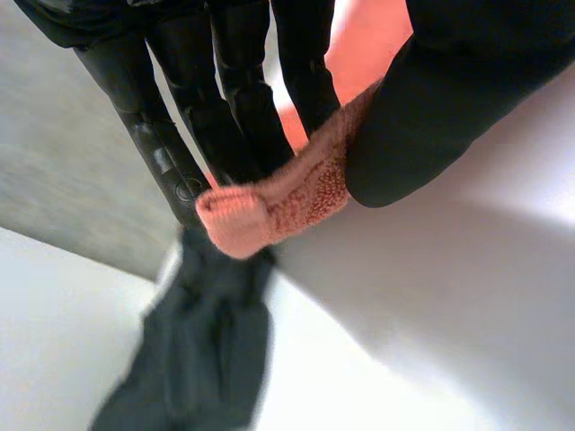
delta depth the spot at pixel column 131, row 159 vs the spot at pixel column 60, row 379?
A) 81.2 cm B) 46.6 cm C) 26.7 cm D) 15.3 cm
Answer: C
Distance of the spot at pixel column 423, row 225 from camera < 40 cm?
A) Yes B) No
Answer: A
What's the camera depth reading for the spot at pixel column 491, row 287?
A) 17.7 cm B) 4.7 cm C) 9.1 cm D) 2.4 cm
Answer: A
Would you say the spot at pixel column 154, row 284 or the spot at pixel column 489, row 401 is farther from the camera?
A) the spot at pixel column 489, row 401 B) the spot at pixel column 154, row 284
Answer: B
From this vantage point, how far off is the spot at pixel column 335, row 254?
A) 28.0 cm B) 16.6 cm
Answer: A
